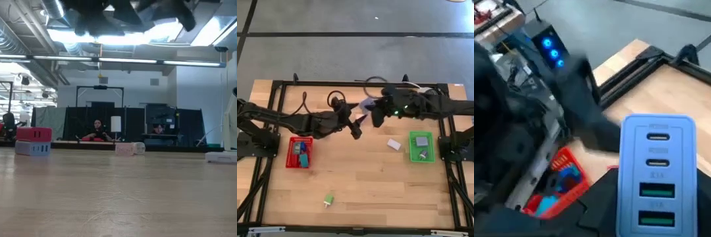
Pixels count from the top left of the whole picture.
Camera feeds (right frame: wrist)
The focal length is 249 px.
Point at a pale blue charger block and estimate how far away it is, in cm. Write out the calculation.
Location: (657, 180)
Endpoints: (618, 180), (696, 180)
Apparent size = 696 - 618 = 78 px
True size ≈ 2.7 cm
Distance from the camera = focal length · true size / apparent size = 249 · 2.7 / 78 = 8.6 cm
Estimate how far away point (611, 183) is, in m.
0.088
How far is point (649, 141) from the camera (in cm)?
8.9
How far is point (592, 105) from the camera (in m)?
0.174
